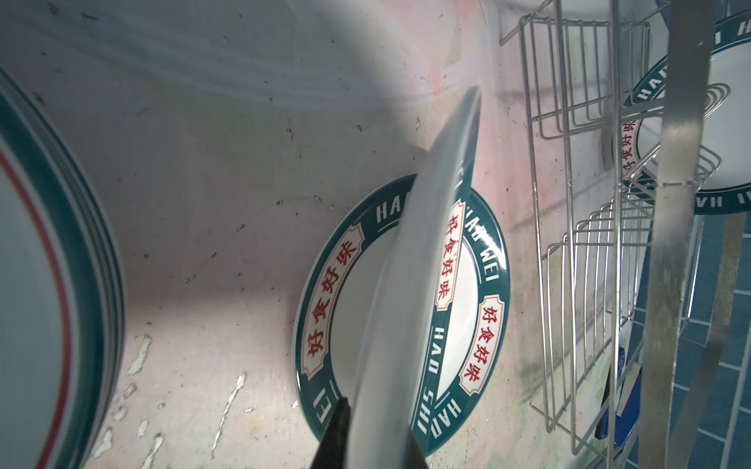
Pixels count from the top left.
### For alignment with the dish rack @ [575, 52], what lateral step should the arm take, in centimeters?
right by 22.0 centimeters

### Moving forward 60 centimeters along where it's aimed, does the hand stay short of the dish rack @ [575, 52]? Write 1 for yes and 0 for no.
0

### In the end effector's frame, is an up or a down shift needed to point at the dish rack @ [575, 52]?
up

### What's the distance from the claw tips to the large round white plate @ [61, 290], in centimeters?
9.2 centimeters

